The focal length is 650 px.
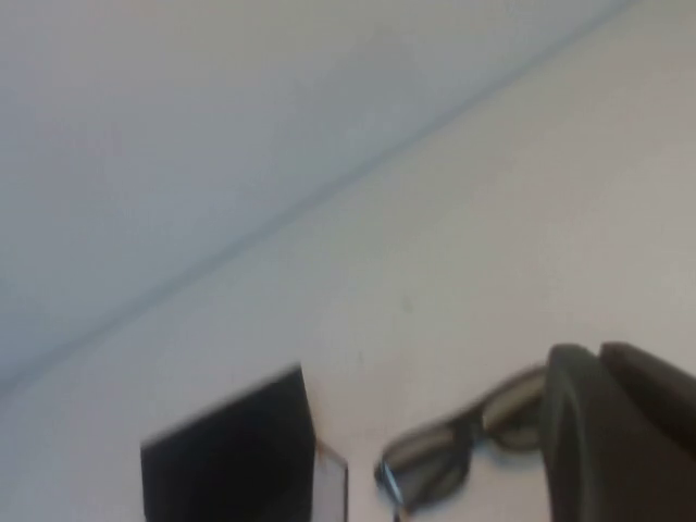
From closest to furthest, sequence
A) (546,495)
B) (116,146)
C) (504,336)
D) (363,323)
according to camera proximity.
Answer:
(546,495) → (504,336) → (363,323) → (116,146)

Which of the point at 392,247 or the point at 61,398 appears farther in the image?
the point at 61,398

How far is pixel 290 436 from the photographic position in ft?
1.631

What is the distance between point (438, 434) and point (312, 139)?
417 millimetres

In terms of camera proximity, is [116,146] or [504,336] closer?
[504,336]

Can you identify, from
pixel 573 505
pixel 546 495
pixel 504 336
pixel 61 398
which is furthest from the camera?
pixel 61 398

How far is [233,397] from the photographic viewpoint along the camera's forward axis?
59.3 cm

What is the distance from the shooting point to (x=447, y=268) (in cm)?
55.5

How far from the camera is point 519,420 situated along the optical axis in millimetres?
371

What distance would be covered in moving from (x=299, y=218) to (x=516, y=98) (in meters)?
0.291

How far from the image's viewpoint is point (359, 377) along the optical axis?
0.528 m

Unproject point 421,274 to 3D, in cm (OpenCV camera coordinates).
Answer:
(7.3, 0.6, 57.5)

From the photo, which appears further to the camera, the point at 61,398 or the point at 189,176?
the point at 61,398

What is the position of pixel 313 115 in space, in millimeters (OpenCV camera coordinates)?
(-27, -164, 703)

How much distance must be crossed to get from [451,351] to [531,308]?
0.213 feet

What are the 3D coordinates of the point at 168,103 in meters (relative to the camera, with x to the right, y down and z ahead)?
(-0.179, -0.172, 0.688)

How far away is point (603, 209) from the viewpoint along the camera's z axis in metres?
0.481

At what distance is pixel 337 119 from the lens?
2.318 ft

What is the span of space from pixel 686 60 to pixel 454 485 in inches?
15.63

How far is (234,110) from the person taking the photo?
2.276ft

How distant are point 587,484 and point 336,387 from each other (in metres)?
0.471

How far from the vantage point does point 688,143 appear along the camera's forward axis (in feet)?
1.543

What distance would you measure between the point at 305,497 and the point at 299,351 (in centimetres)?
18.9
